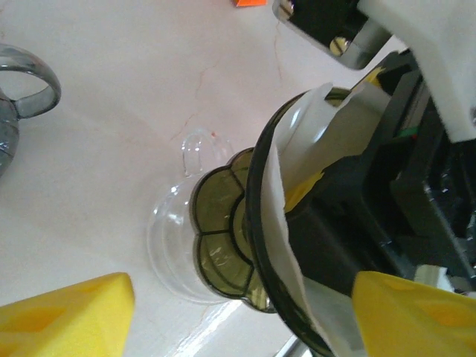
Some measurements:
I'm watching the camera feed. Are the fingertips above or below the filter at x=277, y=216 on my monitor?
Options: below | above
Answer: below
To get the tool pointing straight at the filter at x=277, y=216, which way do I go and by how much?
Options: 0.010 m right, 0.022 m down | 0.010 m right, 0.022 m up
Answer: 0.010 m right, 0.022 m up
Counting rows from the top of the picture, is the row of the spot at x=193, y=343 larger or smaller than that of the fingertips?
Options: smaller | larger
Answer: larger
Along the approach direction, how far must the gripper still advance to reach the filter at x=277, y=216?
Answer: 0.007 m
